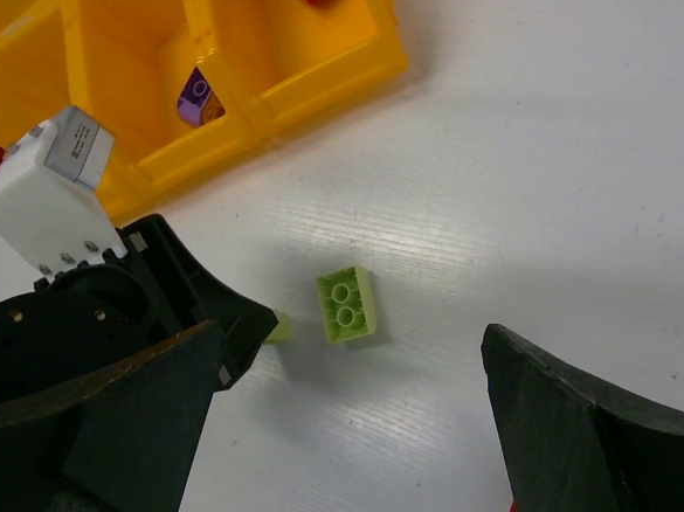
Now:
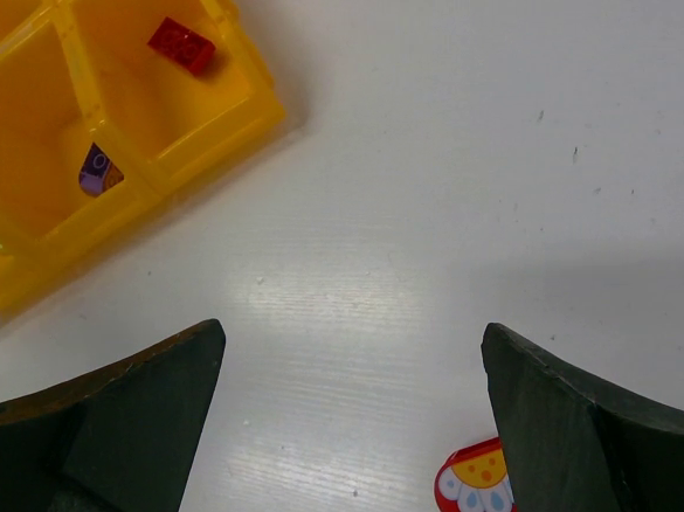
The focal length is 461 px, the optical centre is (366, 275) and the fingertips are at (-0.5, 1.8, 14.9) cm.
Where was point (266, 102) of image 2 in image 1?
[388, 48]
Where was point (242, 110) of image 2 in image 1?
[360, 55]
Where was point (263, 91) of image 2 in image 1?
[388, 35]
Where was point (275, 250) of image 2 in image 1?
[372, 216]
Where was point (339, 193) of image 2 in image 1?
[453, 165]
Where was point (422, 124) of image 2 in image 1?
[565, 99]
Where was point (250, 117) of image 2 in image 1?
[371, 65]
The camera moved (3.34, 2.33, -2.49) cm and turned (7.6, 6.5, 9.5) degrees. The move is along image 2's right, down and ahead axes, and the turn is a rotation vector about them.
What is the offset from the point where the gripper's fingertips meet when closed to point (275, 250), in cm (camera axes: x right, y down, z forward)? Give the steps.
Same point in image 1: (372, 216)
Lens distortion: small
With the camera's turn undone = (372, 216) rotated by (-7.6, -6.5, -9.5) degrees = (315, 281)
Shift in x = 315 - 275 = 40 px
Pixels from centre = 315 - 366 = -51 px
Depth = (focal length * move right - pixels from centre * move ahead) / shift = (461 * 3.34 - (-51) * (-2.49)) / 40 = (1539.74 - 126.99) / 40 = 1412.75 / 40 = 35.3 cm
Right of the camera = (x - centre x) * depth / focal length = (275 - 366) * 35.3 / 461 = -7.0 cm
Down from the camera = (y - centre y) * depth / focal length = (250 - 275) * 35.3 / 461 = -1.9 cm
From the fingertips = (right, down, depth) - fingertips = (-7.0, -1.9, 35.3) - (-0.5, 1.8, 14.9) = (-6.5, -3.7, 20.4) cm
Would closing now pinch that exact spot? no
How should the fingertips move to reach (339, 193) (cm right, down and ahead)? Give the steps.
Same point in image 1: (453, 165)
Lens distortion: small
With the camera's turn undone = (453, 165) rotated by (-7.6, -6.5, -9.5) degrees = (385, 221)
Shift in x = 385 - 339 = 46 px
Pixels from centre = 385 - 366 = 19 px
Depth = (focal length * move right - pixels from centre * move ahead) / shift = (461 * 3.34 - 19 * (-2.49)) / 46 = (1539.74 - (-47.31)) / 46 = 1587.05 / 46 = 34.5 cm
Right of the camera = (x - centre x) * depth / focal length = (339 - 366) * 34.5 / 461 = -2.0 cm
Down from the camera = (y - centre y) * depth / focal length = (193 - 275) * 34.5 / 461 = -6.1 cm
From the fingertips = (right, down, depth) - fingertips = (-2.0, -6.1, 34.5) - (-0.5, 1.8, 14.9) = (-1.5, -7.9, 19.6) cm
Would closing now pinch that exact spot? no
